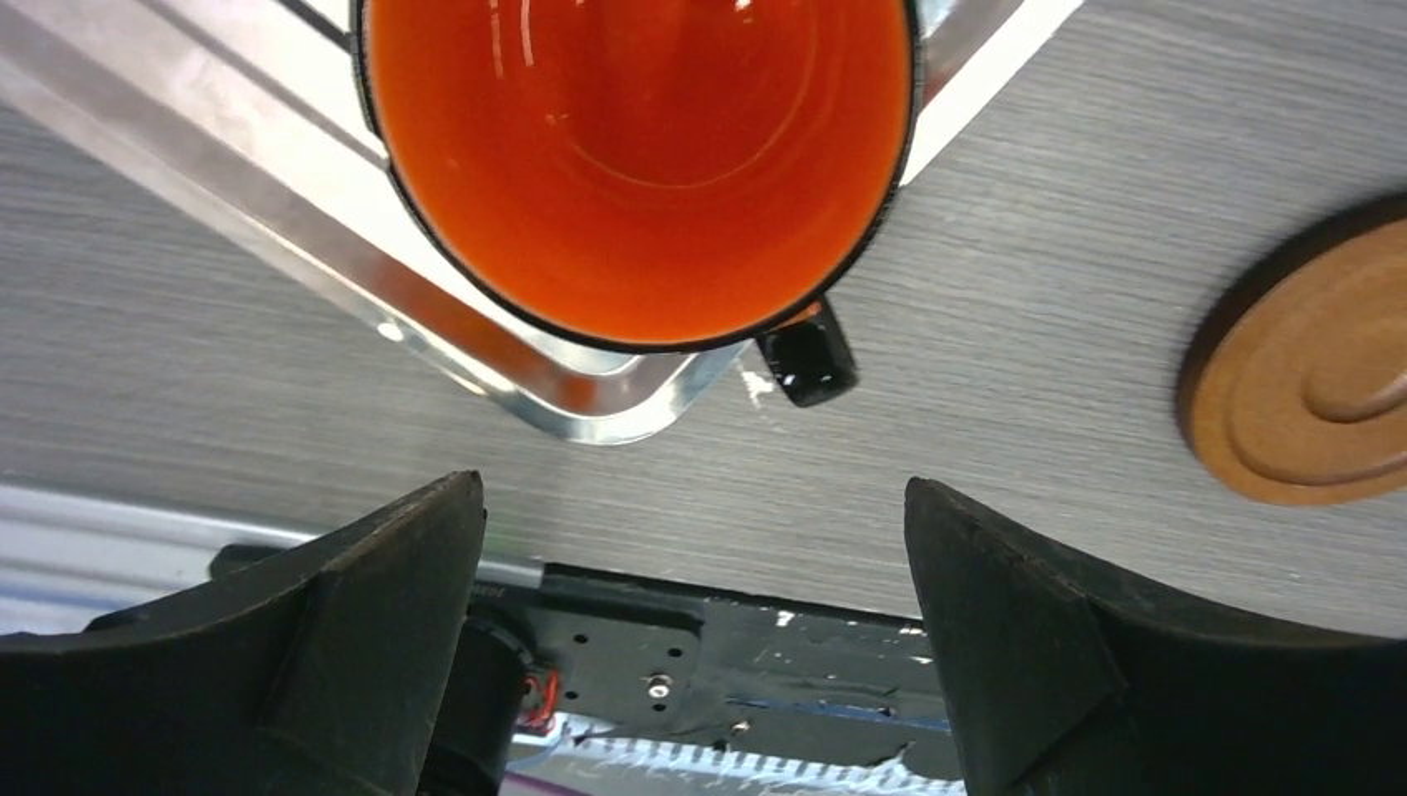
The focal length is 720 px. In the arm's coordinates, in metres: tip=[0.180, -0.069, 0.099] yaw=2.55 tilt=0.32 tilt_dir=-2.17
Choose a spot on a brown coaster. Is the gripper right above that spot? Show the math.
Brown coaster: pixel (1291, 385)
Spot straight below the gripper: (694, 309)
Offset right in the image ~ 0.191 m
Offset up in the image ~ -0.020 m
Image right, in the arm's axes = (cos(yaw), sin(yaw)) = (cos(2.55), sin(2.55)) = (-0.830, 0.558)
Image up, in the arm's axes = (-sin(yaw), cos(yaw)) = (-0.558, -0.830)
Move = offset right * image right + offset up * image up = 0.191 * (-0.830, 0.558) + (-0.020) * (-0.558, -0.830) = (-0.147, 0.123) m
Target = tip + move = (0.180, -0.069) + (-0.147, 0.123) = (0.033, 0.054) m
Length of the move = sqrt((-0.147)**2 + 0.123**2) = 0.192 m
Lined up (within 0.02 m)? 0.192 >= 0.02, so no
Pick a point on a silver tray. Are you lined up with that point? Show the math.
Silver tray: pixel (198, 90)
Spot straight below the gripper: (694, 309)
Offset right in the image ~ -0.133 m
Offset up in the image ~ 0.065 m
Image right, in the arm's axes = (cos(yaw), sin(yaw)) = (cos(2.55), sin(2.55)) = (-0.830, 0.558)
Image up, in the arm's axes = (-sin(yaw), cos(yaw)) = (-0.558, -0.830)
Move = offset right * image right + offset up * image up = -0.133 * (-0.830, 0.558) + 0.065 * (-0.558, -0.830) = (0.074, -0.128) m
Target = tip + move = (0.180, -0.069) + (0.074, -0.128) = (0.254, -0.197) m
Length of the move = sqrt(0.074**2 + (-0.128)**2) = 0.148 m
Lined up (within 0.02 m)? 0.148 >= 0.02, so no
